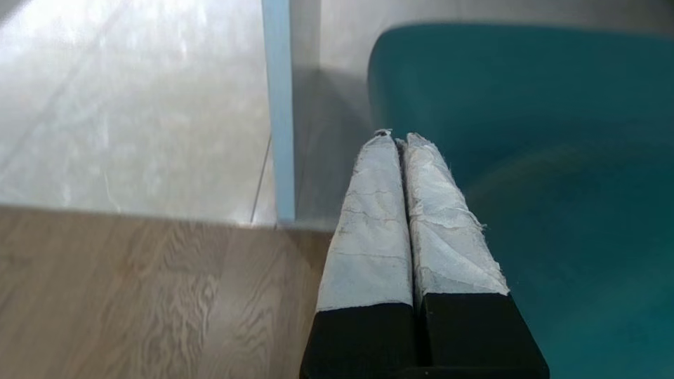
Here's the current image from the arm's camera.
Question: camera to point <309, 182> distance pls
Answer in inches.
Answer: 47.9 inches or so.

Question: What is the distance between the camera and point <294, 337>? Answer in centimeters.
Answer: Looks like 94.7 centimeters.

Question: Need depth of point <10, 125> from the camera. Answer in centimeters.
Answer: Looks like 125.7 centimeters.

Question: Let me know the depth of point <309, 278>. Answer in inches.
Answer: The depth is 40.7 inches.

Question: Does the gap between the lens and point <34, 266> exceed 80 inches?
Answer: no

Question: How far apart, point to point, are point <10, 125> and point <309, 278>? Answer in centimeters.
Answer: About 92.9 centimeters apart.

